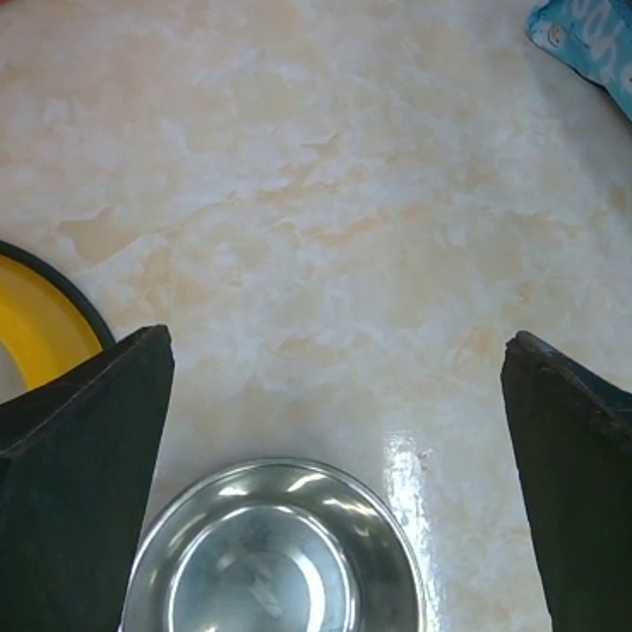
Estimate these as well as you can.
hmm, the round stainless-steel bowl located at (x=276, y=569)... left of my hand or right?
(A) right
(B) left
B
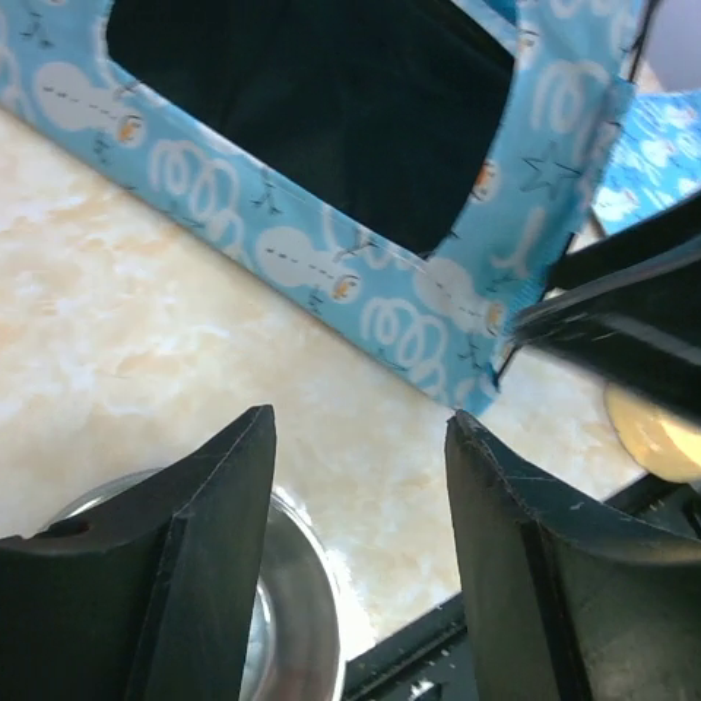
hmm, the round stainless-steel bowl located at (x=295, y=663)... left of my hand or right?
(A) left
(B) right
A
